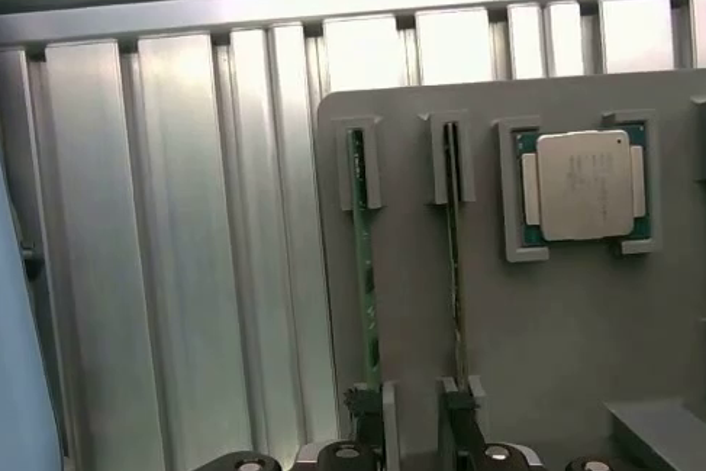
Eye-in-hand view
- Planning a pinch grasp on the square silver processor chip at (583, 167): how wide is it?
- 3.8 centimeters
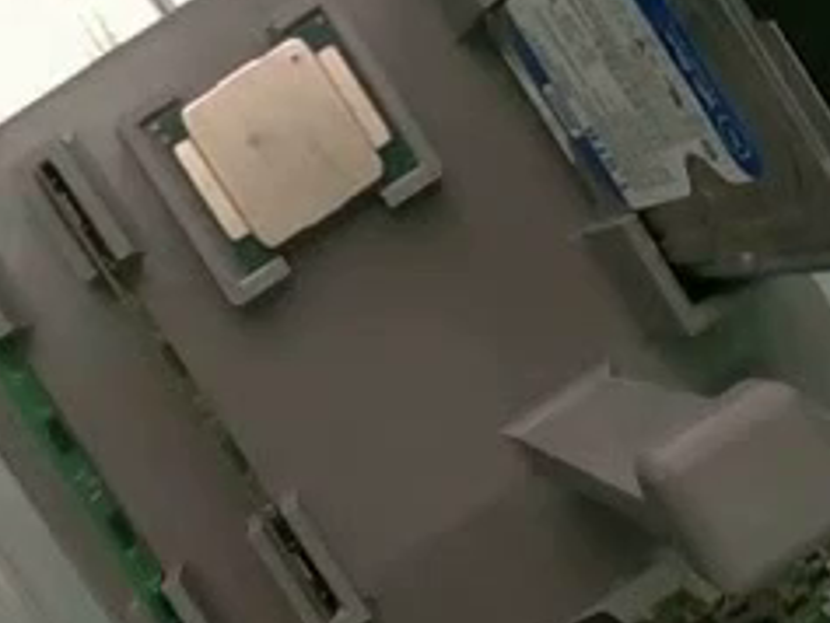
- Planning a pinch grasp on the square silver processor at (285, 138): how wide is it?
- 4.8 centimeters
